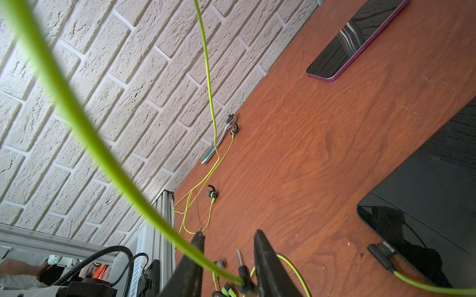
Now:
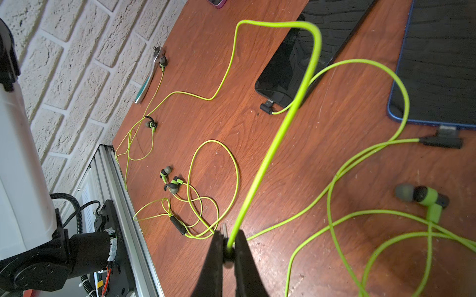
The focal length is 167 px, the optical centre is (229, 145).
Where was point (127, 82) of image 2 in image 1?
[198, 139]
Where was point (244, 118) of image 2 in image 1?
[336, 250]
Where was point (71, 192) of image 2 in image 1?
[131, 228]
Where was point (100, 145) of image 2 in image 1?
[164, 191]
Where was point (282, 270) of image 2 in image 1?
out of view
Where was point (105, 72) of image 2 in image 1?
[184, 130]
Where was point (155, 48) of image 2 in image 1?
[229, 115]
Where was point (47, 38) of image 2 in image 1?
[149, 104]
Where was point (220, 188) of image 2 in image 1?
out of view
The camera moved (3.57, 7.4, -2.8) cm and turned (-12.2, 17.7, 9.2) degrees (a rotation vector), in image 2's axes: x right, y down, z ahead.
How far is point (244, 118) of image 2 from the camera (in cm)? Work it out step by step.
Match in image 1: (336, 250)
Lens distortion: small, but non-square pixels can throw off triangulation
Estimated depth ≈ 22.3 cm
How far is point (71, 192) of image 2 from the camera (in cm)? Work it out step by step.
Match in image 1: (131, 228)
Lens distortion: small, but non-square pixels can throw off triangulation
Estimated depth ≈ 52.0 cm
